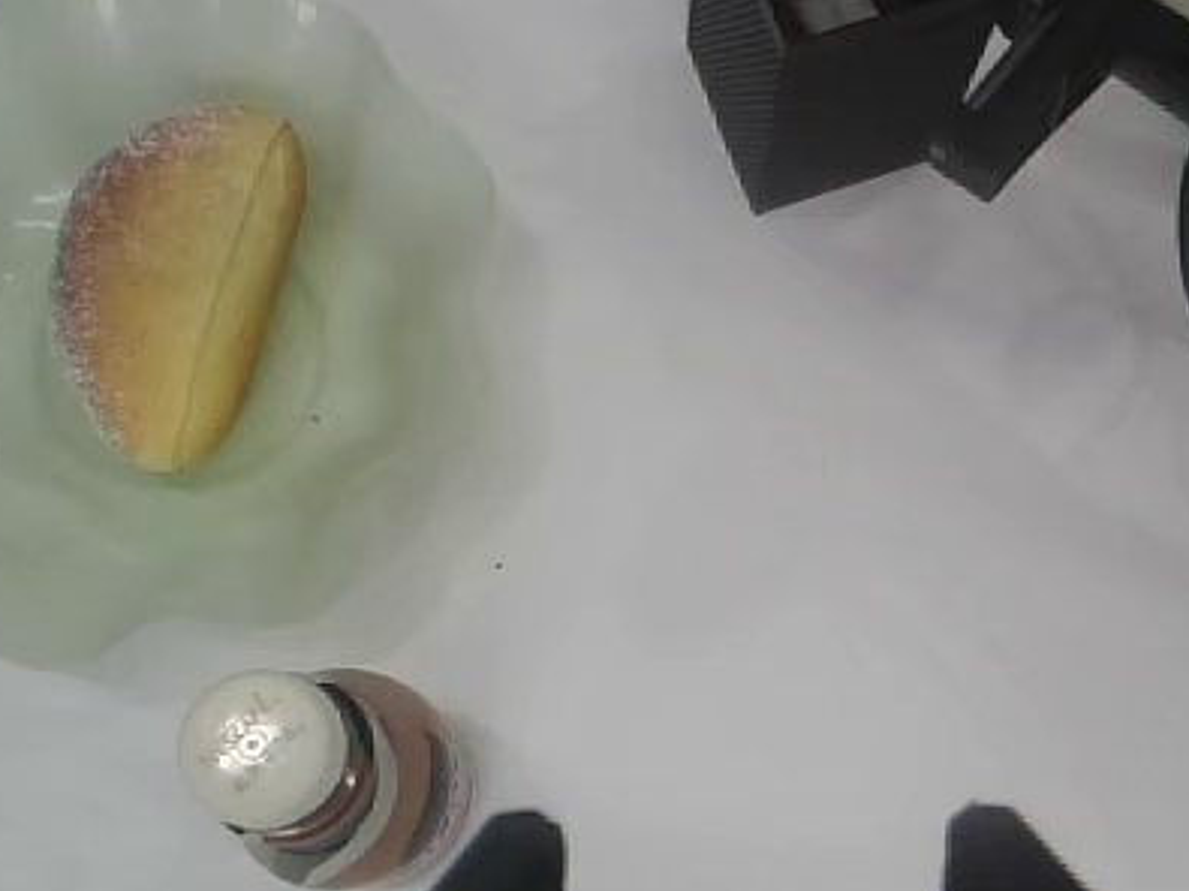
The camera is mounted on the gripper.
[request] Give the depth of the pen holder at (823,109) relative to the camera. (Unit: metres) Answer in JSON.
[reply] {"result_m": 0.455}
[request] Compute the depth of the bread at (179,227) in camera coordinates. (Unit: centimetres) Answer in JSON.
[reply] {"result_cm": 43.8}
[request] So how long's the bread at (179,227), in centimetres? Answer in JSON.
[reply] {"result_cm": 10.8}
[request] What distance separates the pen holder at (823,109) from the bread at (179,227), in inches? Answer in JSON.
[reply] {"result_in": 7.7}
